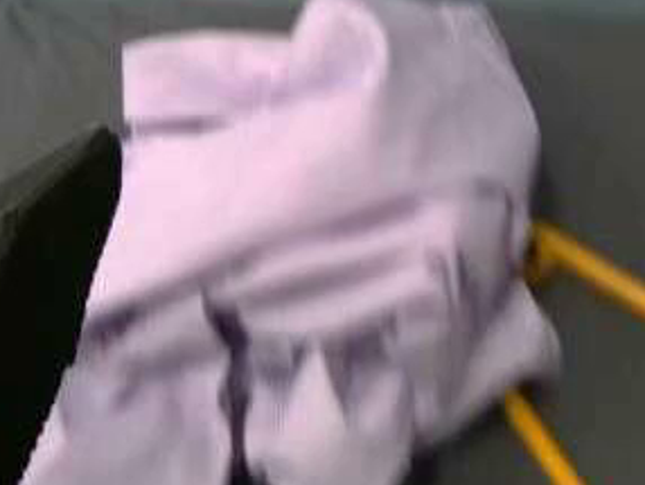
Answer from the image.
### the depth at the surface at column 228, row 104 in metres? Digits only.
0.459

### the depth at the surface at column 145, row 183 in metres? Digits only.
0.409

### the depth at the surface at column 278, row 375 in metres? Digits only.
0.381

### the depth at the surface at column 136, row 441 in metres? Digits only.
0.376

### the depth at the surface at column 564, row 100 in metres? Digits only.
0.527

### the depth at the surface at column 136, row 429 in metres? Digits only.
0.377

### What is the distance between the surface at column 136, row 429 and the surface at column 582, row 168, measured point to point in metres? Digits only.
0.312

